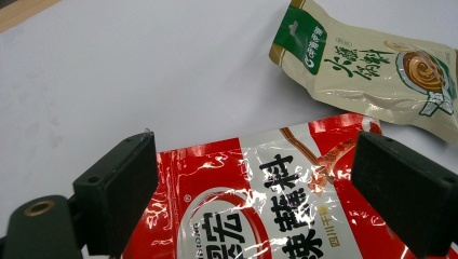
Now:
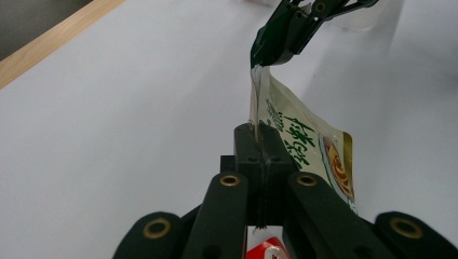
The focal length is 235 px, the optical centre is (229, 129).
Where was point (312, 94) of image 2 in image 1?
[423, 12]
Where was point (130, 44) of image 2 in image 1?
out of view
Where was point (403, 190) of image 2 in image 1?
out of view
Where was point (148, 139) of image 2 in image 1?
[253, 24]
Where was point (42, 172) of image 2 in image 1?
[160, 33]
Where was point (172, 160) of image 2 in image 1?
hidden
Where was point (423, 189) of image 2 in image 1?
out of view
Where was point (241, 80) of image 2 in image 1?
out of view
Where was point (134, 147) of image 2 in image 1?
[240, 28]
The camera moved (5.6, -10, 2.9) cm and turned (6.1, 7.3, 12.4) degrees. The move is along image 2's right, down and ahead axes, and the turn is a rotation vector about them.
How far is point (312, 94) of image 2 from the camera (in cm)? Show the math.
In image 1: (423, 12)
Lens distortion: small
With the camera's turn undone = (423, 12) rotated by (-6.1, -7.3, -12.4) degrees = (347, 19)
Shift in y = 19 - 94 = -75 px
Pixels from centre = 19 - 129 = -110 px
Depth = (focal length · move down - pixels from centre · move ahead) / shift = (235 · (-10) - (-110) · 2.9) / (-75) = (-2350 - (-319)) / (-75) = -2031 / (-75) = 27.1 cm
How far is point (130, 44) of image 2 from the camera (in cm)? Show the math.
In image 1: out of view, so can't triangulate
Depth ≈ 32.7 cm
